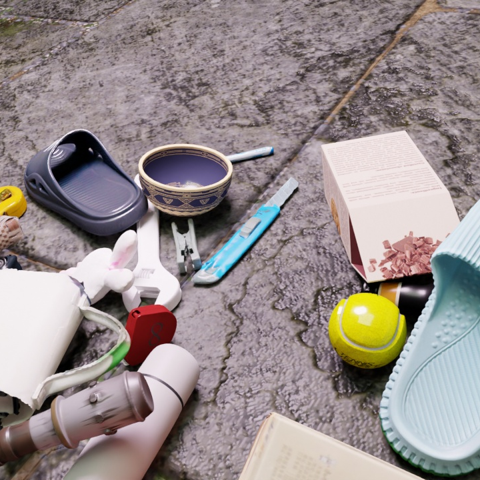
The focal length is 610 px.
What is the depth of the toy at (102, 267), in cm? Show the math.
Edge pixels: (59, 272), (131, 230)
Actual span ~ 9.2 cm
Span in pixels = sqrt((131 - 59)**2 + (272 - 230)**2) = 83 px
Distance = focal length * actual span / span in pixels = 610 * 9.2 / 83 = 67.6 cm
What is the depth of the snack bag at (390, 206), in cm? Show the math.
Edge pixels: (368, 136), (416, 273)
Actual span ~ 15.0 cm
Span in pixels = sqrt((416 - 368)**2 + (273 - 136)**2) = 145 px
Distance = focal length * actual span / span in pixels = 610 * 15.0 / 145 = 63.1 cm
